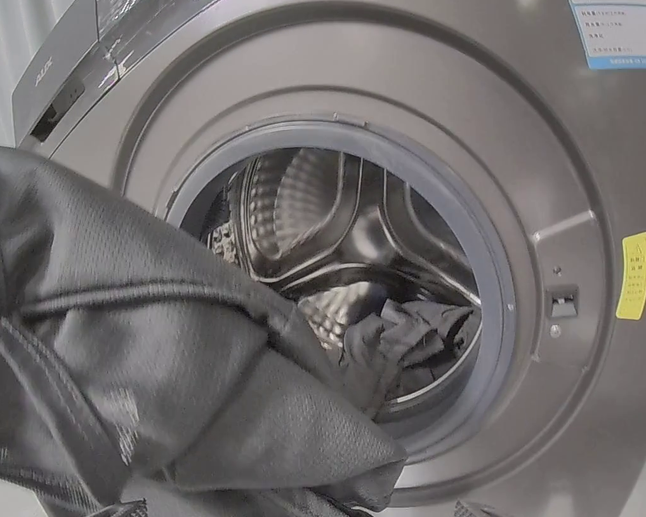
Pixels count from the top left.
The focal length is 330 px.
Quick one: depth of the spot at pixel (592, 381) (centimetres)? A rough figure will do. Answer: The depth is 19cm.
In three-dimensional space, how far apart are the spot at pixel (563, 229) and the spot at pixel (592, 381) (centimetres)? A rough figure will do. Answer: Around 11cm, point to point.
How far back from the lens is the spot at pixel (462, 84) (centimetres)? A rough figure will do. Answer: I'd estimate 18cm.
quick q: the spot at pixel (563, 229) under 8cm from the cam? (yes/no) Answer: No
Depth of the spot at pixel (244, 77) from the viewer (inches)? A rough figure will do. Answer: I'd say 9in.
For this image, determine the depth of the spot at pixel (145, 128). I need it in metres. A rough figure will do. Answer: The spot at pixel (145, 128) sits about 0.27m away.
